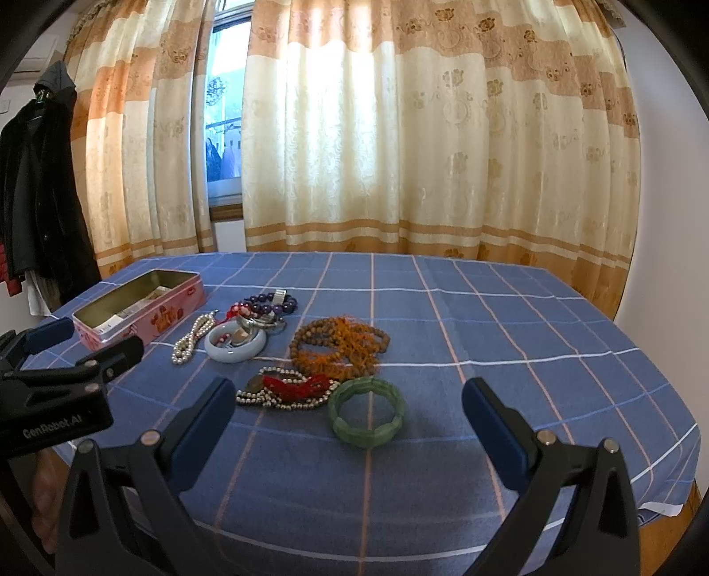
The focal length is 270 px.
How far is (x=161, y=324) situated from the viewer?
0.31m

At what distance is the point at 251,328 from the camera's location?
0.29 metres

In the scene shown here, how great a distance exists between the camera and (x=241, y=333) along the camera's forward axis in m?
0.30

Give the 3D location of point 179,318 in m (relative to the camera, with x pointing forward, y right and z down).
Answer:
(0.344, -0.244, 0.024)

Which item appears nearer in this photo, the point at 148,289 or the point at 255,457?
the point at 255,457

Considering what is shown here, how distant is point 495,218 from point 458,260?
49.4cm

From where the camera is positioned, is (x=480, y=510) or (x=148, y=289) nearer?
(x=480, y=510)

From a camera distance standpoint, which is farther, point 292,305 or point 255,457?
point 292,305

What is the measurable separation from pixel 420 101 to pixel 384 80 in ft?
0.47

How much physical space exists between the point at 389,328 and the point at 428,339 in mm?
51

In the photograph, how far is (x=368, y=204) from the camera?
36.50 inches

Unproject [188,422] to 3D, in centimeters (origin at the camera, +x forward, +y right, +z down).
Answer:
(6.8, -4.9, 3.7)

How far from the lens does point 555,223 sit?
0.86 meters

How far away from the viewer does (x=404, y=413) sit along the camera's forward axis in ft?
0.62

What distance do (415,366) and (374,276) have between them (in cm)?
25.4

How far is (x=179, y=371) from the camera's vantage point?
24.5 cm

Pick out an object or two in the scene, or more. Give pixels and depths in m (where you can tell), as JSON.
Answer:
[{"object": "open pink tin box", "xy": [177, 306], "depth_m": 0.339}, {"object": "pale bangle", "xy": [237, 351]}, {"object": "purple bead bracelet", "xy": [266, 305]}, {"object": "green bangle", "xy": [367, 410]}, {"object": "pearl necklace", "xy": [191, 341]}]

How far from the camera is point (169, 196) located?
801 mm
